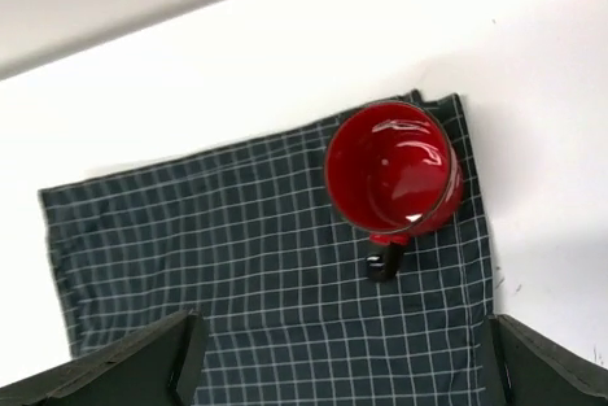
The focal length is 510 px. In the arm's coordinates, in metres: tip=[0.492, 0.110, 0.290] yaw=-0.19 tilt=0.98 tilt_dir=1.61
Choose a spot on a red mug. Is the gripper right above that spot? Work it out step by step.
Red mug: pixel (393, 171)
Going straight down, the gripper lands at: (464, 306)
Offset right in the picture ≈ -0.053 m
Offset up in the picture ≈ 0.107 m
Picture right, in the arm's axes = (cos(yaw), sin(yaw)) = (cos(-0.19), sin(-0.19)) = (0.982, -0.189)
Picture up, in the arm's axes = (-sin(yaw), cos(yaw)) = (0.189, 0.982)
Move = offset right × picture right + offset up × picture up = -0.053 × (0.982, -0.189) + 0.107 × (0.189, 0.982) = (-0.032, 0.115) m
Goal = tip + move = (0.492, 0.110) + (-0.032, 0.115) = (0.460, 0.225) m
Distance to move = √((-0.032)² + 0.115²) = 0.119 m
Lined up (within 0.02 m)? 0.119 ≥ 0.02, so no
